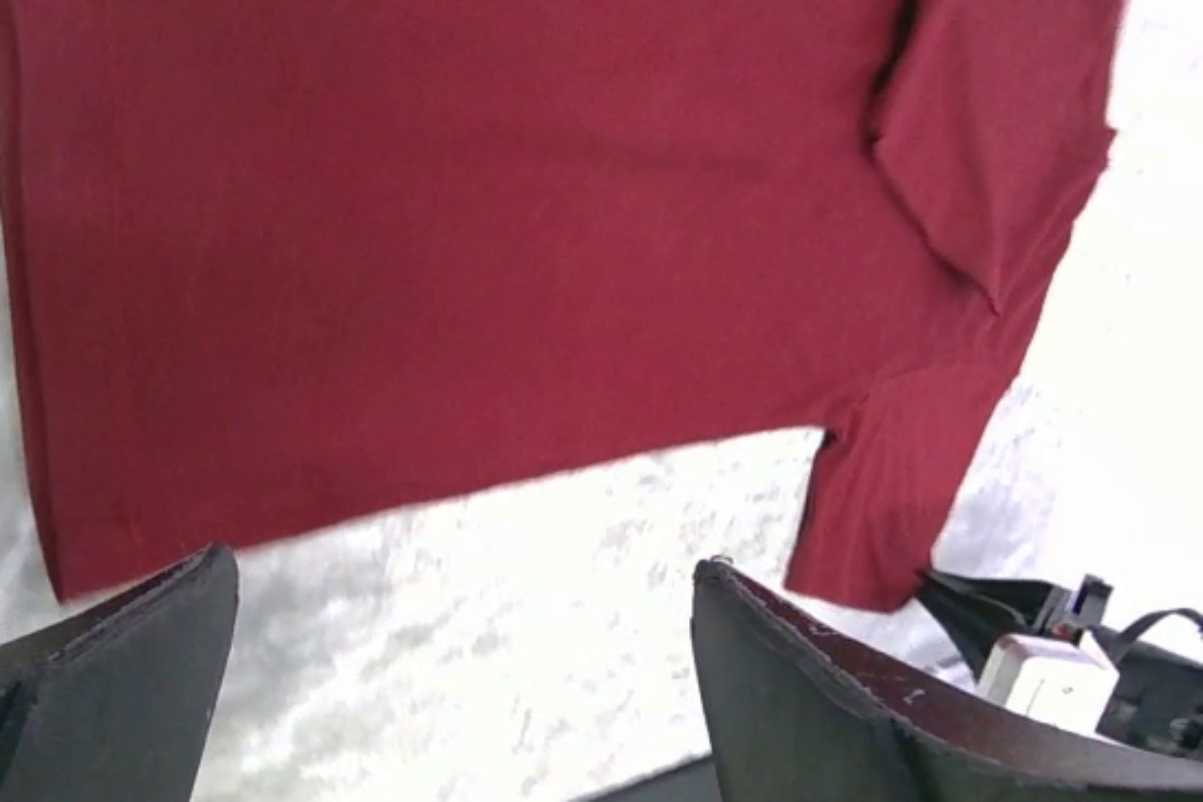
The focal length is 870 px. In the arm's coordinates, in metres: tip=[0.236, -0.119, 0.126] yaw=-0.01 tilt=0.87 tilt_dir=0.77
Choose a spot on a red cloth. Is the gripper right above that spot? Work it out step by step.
Red cloth: at (382, 225)
Spot straight below the gripper: (203, 434)
Offset right in the image ≈ 0.056 m
Offset up in the image ≈ 0.054 m
Image right, in the arm's axes = (cos(yaw), sin(yaw)) = (cos(-0.01), sin(-0.01)) = (1.000, -0.010)
Image up, in the arm's axes = (-sin(yaw), cos(yaw)) = (0.010, 1.000)
Move = offset right × image right + offset up × image up = 0.056 × (1.000, -0.010) + 0.054 × (0.010, 1.000) = (0.057, 0.053) m
Goal = tip + move = (0.236, -0.119) + (0.057, 0.053) = (0.293, -0.066) m
Distance to move = √(0.057² + 0.053²) = 0.078 m
Lined up (within 0.02 m)? 0.078 ≥ 0.02, so no
